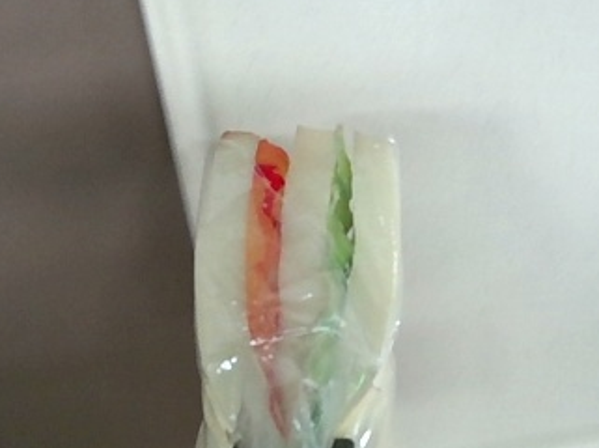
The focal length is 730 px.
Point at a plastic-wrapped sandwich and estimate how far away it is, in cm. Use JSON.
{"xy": [299, 230], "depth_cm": 15.3}
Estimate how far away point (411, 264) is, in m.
0.260
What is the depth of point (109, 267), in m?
0.253
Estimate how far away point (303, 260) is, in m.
0.150
